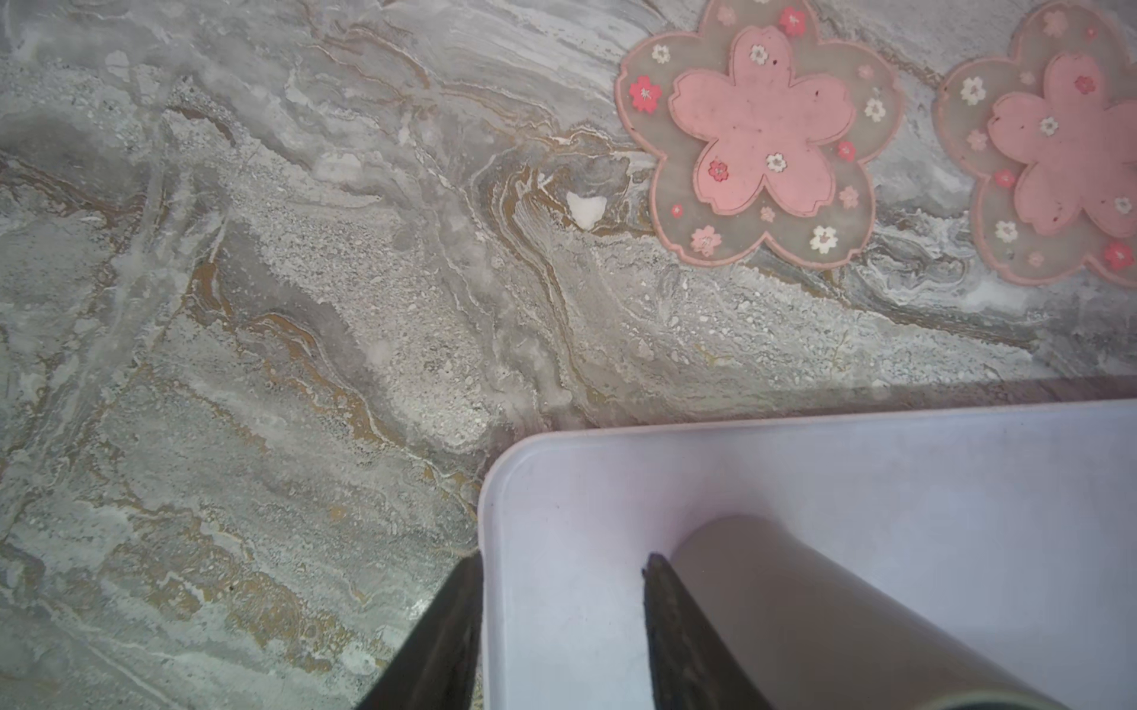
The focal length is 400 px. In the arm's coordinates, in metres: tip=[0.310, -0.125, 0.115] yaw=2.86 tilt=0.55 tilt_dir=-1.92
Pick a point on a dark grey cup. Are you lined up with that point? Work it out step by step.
Dark grey cup: pixel (800, 615)
Going straight down, the gripper lands at: (550, 477)
Gap right in the image ≈ 0.075 m
Gap up in the image ≈ -0.023 m
Image right, in the arm's axes = (cos(yaw), sin(yaw)) = (cos(2.86), sin(2.86)) = (-0.961, 0.278)
Image up, in the arm's axes = (-sin(yaw), cos(yaw)) = (-0.278, -0.961)
Move = gap right * image right + gap up * image up = 0.075 * (-0.961, 0.278) + (-0.023) * (-0.278, -0.961) = (-0.066, 0.043) m
Goal = tip + move = (0.310, -0.125) + (-0.066, 0.043) = (0.244, -0.082) m
Distance to move = sqrt((-0.066)^2 + 0.043^2) = 0.079 m
Lined up (within 0.02 m)? 0.079 >= 0.02, so no
